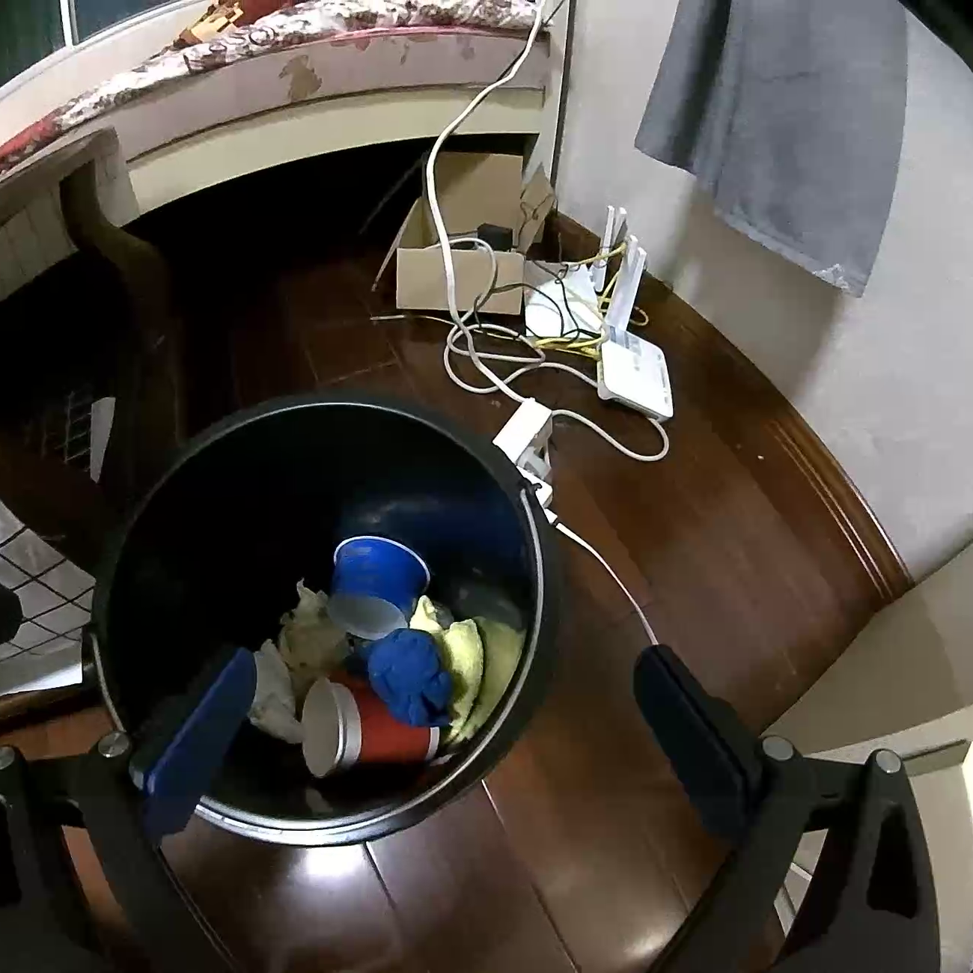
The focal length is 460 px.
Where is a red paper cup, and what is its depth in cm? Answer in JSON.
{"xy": [348, 724], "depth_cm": 25.8}
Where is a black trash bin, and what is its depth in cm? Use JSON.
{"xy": [260, 498], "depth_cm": 30.6}
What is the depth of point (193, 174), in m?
0.469
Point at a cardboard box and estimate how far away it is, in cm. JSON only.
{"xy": [481, 187], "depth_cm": 70.1}
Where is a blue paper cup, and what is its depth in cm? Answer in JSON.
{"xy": [377, 586], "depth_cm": 35.4}
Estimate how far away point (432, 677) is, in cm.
29.2
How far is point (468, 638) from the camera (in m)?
0.330
